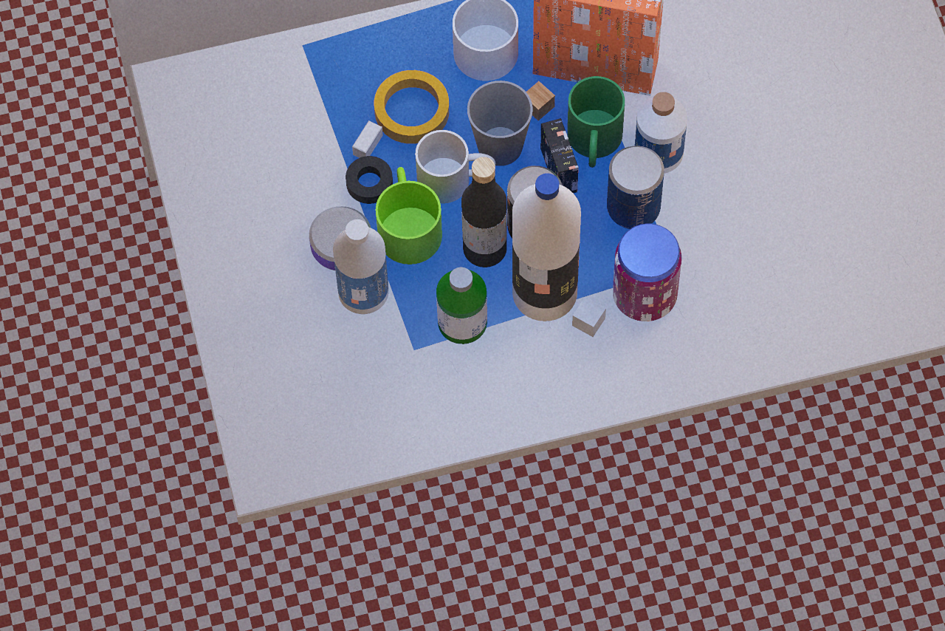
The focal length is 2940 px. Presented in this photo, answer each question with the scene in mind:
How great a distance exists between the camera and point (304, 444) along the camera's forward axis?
3.883 meters

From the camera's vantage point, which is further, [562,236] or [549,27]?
[549,27]

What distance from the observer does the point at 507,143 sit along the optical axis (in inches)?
156.76

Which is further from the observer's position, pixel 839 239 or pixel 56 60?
pixel 56 60

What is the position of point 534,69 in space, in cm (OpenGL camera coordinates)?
(8.7, 34.4, -410.5)

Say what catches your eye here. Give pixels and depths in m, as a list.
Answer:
- block (588,316): 3.922 m

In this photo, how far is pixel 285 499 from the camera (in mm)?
3850

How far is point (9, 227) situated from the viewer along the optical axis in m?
4.781

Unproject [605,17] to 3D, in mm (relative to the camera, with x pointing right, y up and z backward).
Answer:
(178, 399, -3941)

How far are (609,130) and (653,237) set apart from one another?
0.688 feet

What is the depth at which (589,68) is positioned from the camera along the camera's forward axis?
4070 millimetres

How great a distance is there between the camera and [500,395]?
391.0 centimetres

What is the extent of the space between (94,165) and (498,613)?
1.023 metres

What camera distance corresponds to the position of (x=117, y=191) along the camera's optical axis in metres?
4.807

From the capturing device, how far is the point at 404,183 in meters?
3.963

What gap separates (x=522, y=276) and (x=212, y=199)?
0.472 metres

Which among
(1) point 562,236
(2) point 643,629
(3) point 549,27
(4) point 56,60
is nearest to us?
(1) point 562,236

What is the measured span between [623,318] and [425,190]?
0.317 m
